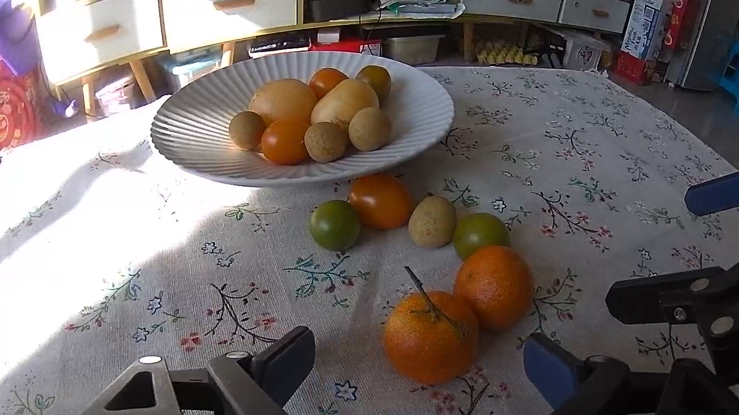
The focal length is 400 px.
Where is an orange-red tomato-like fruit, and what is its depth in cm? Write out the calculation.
Position in the image: (380, 201)
Edges: (359, 216), (404, 186)
Span in the image = sqrt((404 - 359)^2 + (216 - 186)^2) = 54 px
Physical span: about 2.9 cm
Depth = focal length * physical span / span in the image = 400 * 2.9 / 54 = 21.5 cm
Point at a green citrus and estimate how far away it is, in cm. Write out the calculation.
Position in the image: (480, 234)
Edges: (453, 241), (505, 225)
Span in the image = sqrt((505 - 453)^2 + (241 - 225)^2) = 54 px
Physical span: about 2.7 cm
Depth = focal length * physical span / span in the image = 400 * 2.7 / 54 = 20.0 cm
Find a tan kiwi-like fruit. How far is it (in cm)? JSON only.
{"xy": [432, 221], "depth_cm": 20.2}
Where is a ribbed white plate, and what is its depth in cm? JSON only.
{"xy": [420, 112], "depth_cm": 26.5}
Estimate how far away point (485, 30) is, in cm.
136.3
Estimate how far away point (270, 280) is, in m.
0.187
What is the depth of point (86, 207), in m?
0.195
